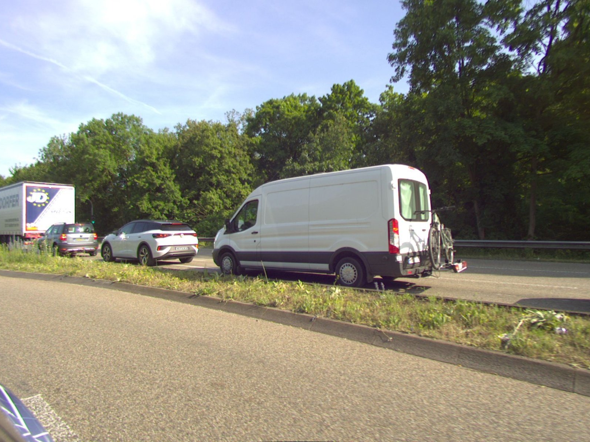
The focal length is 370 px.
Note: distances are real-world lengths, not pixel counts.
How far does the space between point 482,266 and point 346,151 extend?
22672 millimetres

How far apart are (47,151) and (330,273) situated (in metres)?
62.2

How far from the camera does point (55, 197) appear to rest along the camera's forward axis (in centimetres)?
2201

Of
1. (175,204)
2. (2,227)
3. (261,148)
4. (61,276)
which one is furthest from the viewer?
(261,148)

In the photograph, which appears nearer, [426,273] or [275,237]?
[426,273]

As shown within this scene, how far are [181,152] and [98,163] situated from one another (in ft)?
29.4

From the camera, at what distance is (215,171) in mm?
40546

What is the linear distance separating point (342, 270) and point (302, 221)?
1.41 meters

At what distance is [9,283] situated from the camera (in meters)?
10.4

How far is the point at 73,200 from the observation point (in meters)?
22.7

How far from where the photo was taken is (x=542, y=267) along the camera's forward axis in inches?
455

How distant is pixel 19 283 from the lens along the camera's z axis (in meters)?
10.4

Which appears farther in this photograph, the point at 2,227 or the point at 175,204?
the point at 175,204

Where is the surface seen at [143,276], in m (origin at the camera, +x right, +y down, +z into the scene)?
(-3.78, 1.35, 9.25)

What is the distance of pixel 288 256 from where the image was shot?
8226 mm

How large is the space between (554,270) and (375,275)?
23.7 ft

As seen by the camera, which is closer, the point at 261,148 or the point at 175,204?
the point at 175,204

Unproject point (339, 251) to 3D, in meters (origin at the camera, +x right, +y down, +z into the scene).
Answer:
(0.90, 0.60, 7.45)

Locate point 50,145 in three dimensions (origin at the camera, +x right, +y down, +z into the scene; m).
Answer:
(-36.84, -11.12, 56.23)

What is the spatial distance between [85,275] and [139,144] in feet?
134

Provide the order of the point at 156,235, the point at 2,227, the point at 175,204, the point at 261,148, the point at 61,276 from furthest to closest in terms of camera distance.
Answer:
the point at 261,148 > the point at 175,204 > the point at 2,227 > the point at 156,235 > the point at 61,276

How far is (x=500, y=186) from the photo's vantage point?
60.9 ft

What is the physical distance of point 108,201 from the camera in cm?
5241
